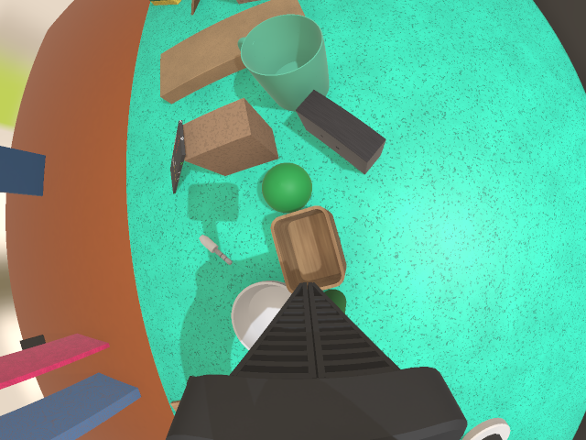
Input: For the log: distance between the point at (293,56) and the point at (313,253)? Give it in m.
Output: 0.262 metres
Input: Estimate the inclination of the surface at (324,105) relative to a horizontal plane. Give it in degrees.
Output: 0°
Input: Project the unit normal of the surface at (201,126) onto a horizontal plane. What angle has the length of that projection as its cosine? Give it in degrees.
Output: 90°
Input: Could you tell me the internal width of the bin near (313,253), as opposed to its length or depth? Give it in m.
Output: 0.053 metres
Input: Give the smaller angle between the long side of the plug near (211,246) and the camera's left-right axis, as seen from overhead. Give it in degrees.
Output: 36°
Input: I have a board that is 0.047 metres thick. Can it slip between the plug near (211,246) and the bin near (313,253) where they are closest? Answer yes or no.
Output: Yes
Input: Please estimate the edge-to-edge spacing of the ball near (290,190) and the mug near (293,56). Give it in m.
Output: 0.076 metres
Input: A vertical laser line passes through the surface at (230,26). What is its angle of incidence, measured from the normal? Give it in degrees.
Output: 0°
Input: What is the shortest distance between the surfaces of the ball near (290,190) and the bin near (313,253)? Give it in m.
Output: 0.004 metres
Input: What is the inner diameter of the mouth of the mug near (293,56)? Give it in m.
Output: 0.087 metres
